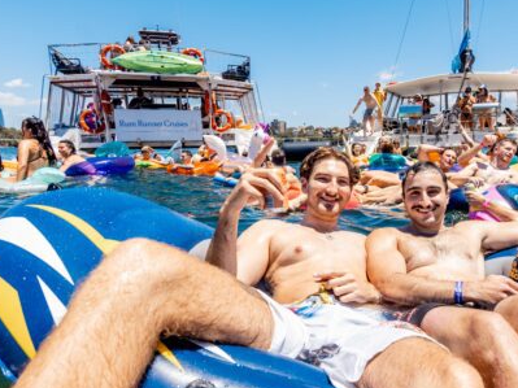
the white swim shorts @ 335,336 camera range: 1.3 meters
